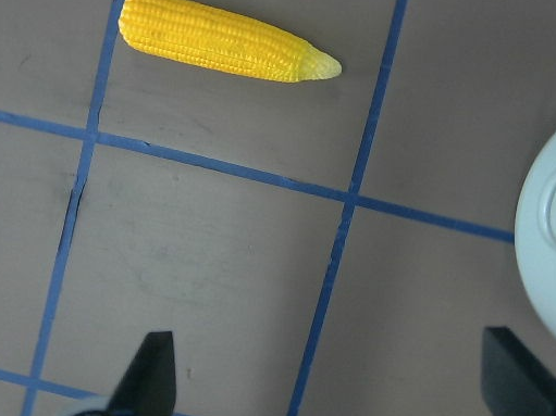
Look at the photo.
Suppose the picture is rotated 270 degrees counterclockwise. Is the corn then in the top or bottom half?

top

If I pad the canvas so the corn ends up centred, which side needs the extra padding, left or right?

left

